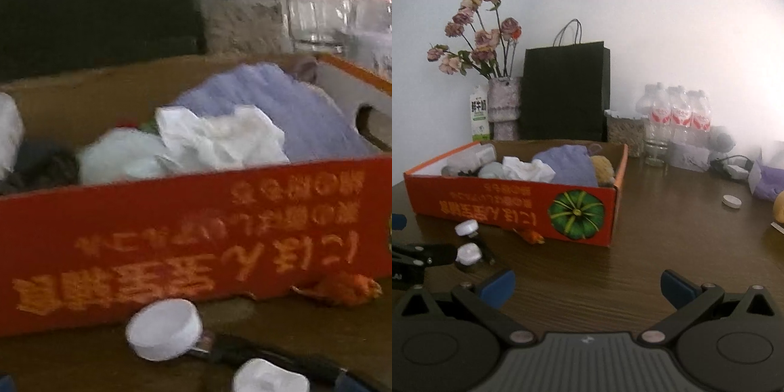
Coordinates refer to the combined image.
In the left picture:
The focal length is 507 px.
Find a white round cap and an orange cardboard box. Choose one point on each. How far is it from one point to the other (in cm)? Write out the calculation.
White round cap: at (164, 332), depth ≈ 20.4 cm
Orange cardboard box: at (112, 259), depth ≈ 20.6 cm
Offset in the image plane ≈ 3.6 cm
Depth offset = 20.6 − 20.4 = 0.2 cm
Total distance = √(offset in the image plane² + depth offset²) = √(3.6² + 0.2²) = 3.6 cm
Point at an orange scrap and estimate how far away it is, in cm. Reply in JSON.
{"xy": [343, 286], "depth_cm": 22.8}
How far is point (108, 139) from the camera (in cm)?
25.3
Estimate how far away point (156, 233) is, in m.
0.203
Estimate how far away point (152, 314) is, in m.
0.216
